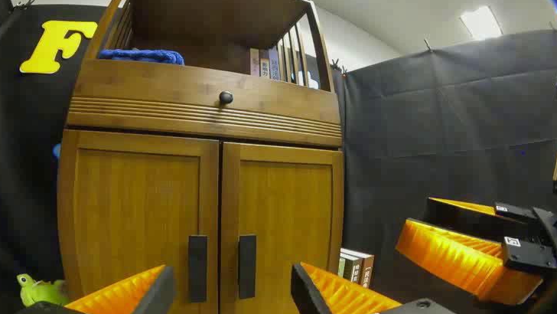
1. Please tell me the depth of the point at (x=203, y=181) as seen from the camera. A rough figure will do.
16 inches from the camera.
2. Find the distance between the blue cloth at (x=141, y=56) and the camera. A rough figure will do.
17 inches from the camera.
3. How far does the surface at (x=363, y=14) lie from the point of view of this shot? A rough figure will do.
82 inches.
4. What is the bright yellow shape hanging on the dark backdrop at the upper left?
It is a letter F.
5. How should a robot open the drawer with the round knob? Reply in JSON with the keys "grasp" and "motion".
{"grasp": "close the fingers gently around the round knob", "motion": "pull straight out, slowly and level"}
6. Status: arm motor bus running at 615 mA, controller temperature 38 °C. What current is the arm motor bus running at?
615 mA
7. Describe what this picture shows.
A wooden cabinet with two doors, a drawer and an open shelf holding books and a cloth stands in front of dark curtains, with orange gripper fingers in the foreground.
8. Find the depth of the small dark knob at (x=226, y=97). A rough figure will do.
It's roughly 17 inches from the lens.
